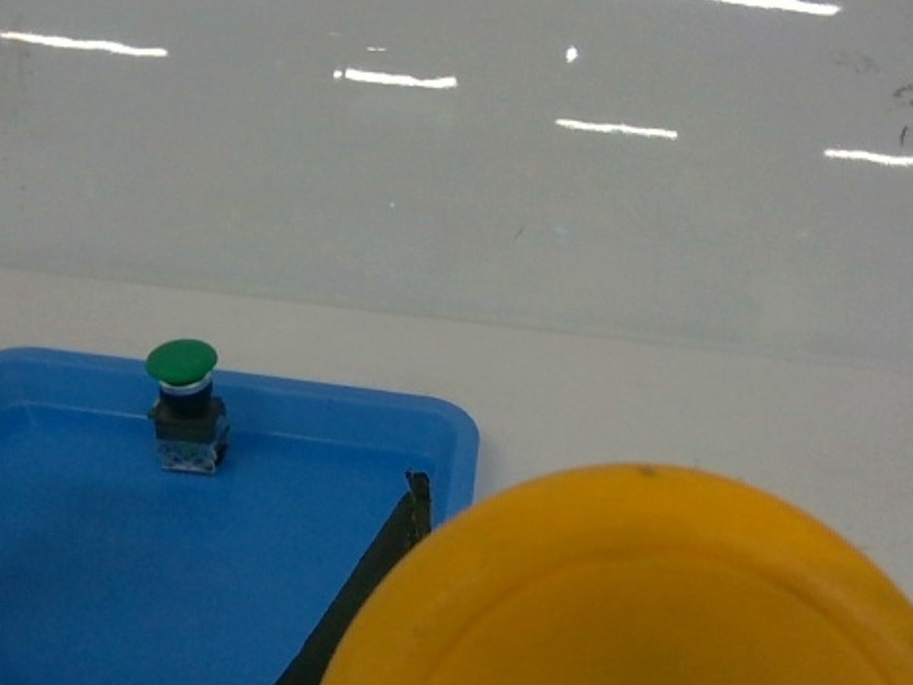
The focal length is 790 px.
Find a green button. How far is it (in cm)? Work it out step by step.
Location: (180, 362)
Edges: (147, 362), (215, 362)
Span in pixels = 215 - 147 = 68 px
True span: about 3.7 cm
Distance from the camera = focal length * true span / span in pixels = 790 * 3.7 / 68 = 43.0 cm
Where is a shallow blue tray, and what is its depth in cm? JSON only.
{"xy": [129, 602], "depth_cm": 39.0}
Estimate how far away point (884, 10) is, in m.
0.585
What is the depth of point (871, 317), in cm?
64.9
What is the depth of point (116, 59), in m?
0.622
